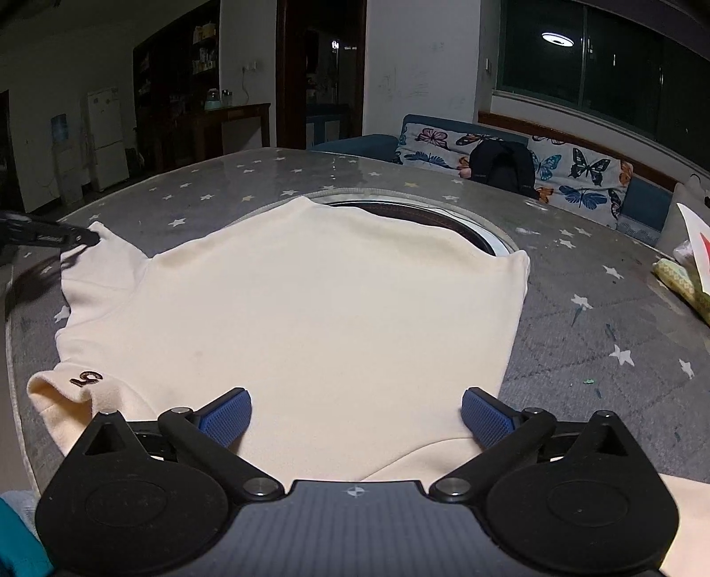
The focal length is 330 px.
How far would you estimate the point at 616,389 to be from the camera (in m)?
0.163

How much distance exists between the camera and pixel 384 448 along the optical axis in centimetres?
12.9

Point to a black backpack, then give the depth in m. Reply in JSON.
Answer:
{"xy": [502, 169], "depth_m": 1.263}

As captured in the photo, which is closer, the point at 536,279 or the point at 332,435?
the point at 332,435

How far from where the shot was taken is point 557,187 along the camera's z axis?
137.0 centimetres

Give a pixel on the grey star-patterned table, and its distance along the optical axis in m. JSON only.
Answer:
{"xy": [599, 337], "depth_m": 0.204}

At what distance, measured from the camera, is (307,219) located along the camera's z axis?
0.339 m

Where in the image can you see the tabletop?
(422, 218)

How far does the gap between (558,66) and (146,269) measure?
2.837 m

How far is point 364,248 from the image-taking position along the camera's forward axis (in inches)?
11.29

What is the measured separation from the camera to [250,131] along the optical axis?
2.617 meters

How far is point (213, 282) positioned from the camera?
0.239 m

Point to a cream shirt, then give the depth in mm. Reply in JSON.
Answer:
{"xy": [320, 302], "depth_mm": 223}

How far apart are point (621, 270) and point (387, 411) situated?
0.356 meters

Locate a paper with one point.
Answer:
(699, 243)

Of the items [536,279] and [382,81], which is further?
[382,81]

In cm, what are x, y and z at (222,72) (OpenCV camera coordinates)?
(-133.7, -235.3, 241.5)

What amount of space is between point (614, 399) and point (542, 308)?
0.098 m

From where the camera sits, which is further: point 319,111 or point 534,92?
point 319,111

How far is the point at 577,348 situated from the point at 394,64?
2.255 meters

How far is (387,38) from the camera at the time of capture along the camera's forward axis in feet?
5.344

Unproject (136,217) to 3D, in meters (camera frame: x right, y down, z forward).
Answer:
(-0.324, -0.136, 0.389)
